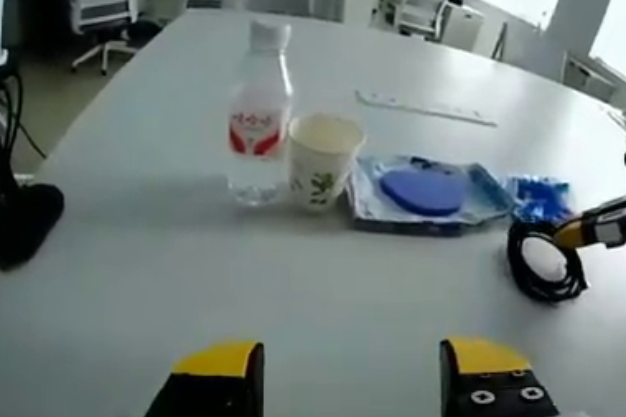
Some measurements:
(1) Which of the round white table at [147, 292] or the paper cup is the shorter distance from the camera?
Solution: the round white table
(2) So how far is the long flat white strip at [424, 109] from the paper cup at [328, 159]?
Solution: 367 millimetres
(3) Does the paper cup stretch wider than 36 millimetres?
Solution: yes
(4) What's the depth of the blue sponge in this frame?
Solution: 394 millimetres
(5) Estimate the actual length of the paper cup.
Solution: 93 millimetres
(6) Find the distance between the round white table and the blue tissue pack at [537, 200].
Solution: 481 millimetres
